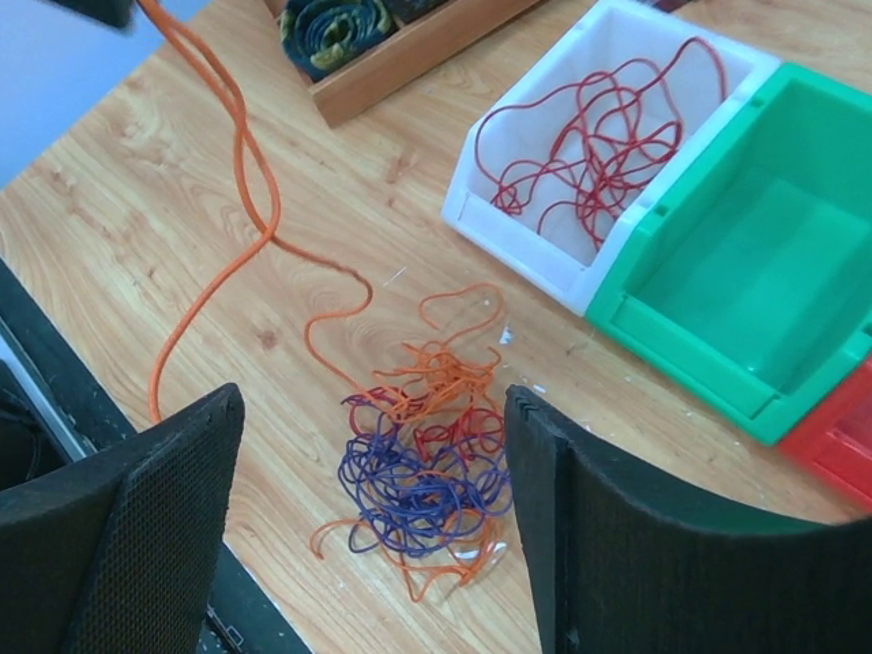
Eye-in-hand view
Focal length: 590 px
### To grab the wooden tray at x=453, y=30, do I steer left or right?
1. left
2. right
2. right

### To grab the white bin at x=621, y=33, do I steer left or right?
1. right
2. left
1. right

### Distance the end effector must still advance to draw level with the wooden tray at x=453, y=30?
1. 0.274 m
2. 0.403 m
2. 0.403 m

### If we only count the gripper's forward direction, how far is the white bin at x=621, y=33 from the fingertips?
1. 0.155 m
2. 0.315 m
2. 0.315 m

